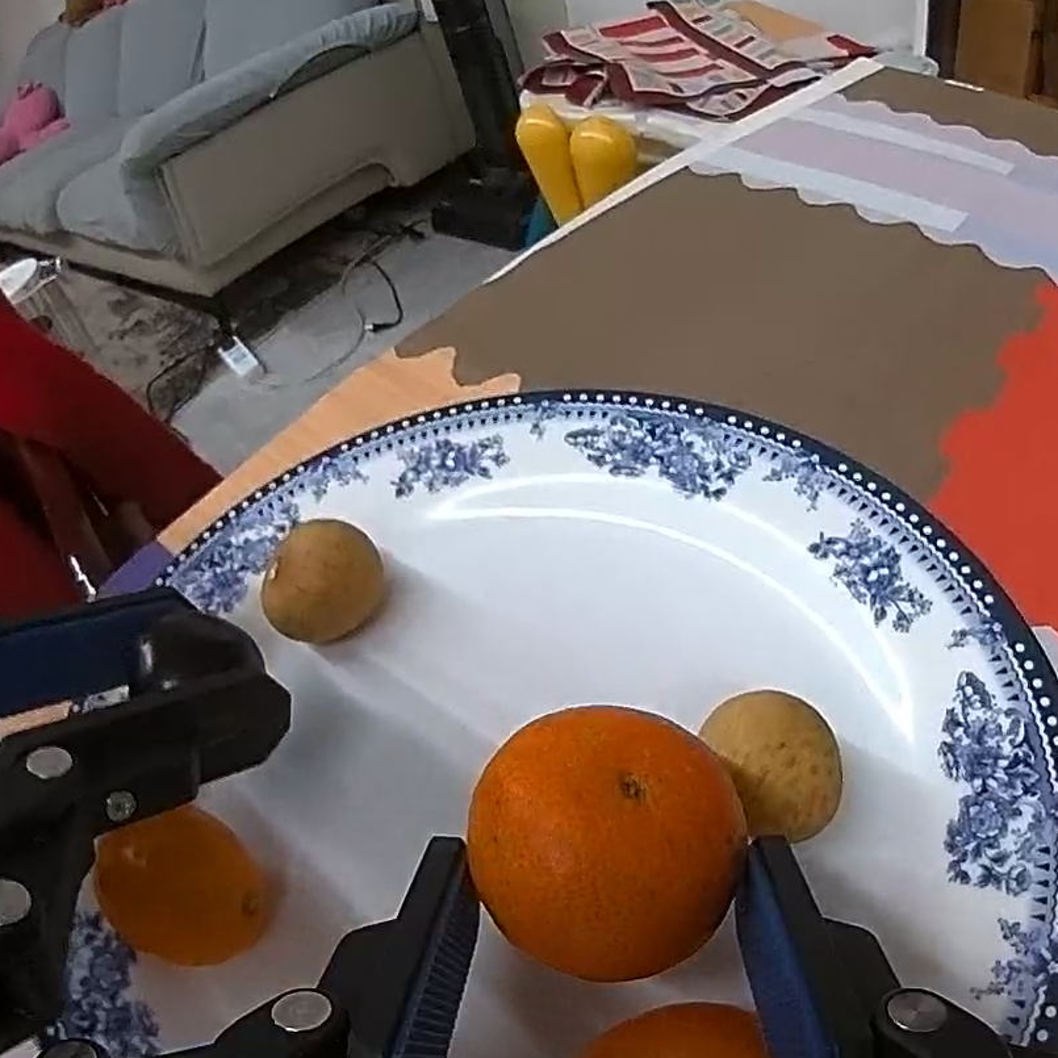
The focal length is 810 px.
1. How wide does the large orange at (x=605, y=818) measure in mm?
40 millimeters
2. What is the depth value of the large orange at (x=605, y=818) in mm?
107 millimeters
